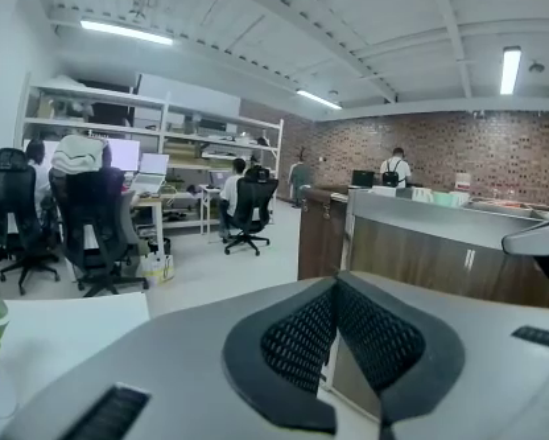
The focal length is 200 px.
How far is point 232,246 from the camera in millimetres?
2813

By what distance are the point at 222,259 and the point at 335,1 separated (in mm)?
3087

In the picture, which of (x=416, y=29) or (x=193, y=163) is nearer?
(x=416, y=29)

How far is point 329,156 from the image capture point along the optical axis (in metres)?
4.666

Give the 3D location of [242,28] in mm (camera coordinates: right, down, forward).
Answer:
(-600, -2397, 1937)

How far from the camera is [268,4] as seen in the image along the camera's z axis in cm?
132.6

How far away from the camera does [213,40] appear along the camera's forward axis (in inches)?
89.43

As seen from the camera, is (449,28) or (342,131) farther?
(342,131)

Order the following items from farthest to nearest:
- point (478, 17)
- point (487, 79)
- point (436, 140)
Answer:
point (436, 140) > point (487, 79) > point (478, 17)

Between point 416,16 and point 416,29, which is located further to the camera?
point 416,29

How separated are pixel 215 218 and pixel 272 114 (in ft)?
13.915

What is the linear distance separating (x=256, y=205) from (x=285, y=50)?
2.326 m

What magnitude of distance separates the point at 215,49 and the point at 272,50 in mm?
923

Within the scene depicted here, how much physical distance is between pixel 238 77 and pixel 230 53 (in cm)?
57.7

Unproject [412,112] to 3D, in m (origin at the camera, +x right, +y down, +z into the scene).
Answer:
(2.533, -1.976, 2.781)

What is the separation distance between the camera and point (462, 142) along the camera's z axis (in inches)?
86.93

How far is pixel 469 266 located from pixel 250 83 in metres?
4.176

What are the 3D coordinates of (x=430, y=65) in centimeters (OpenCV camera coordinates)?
(201.0, -205.0, 160.4)

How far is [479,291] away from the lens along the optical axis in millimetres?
309

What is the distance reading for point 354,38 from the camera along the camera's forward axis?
67.77 inches

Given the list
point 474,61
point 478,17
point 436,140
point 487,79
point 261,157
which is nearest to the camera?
point 478,17

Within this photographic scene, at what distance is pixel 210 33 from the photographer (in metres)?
2.108

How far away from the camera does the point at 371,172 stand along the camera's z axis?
3.409m
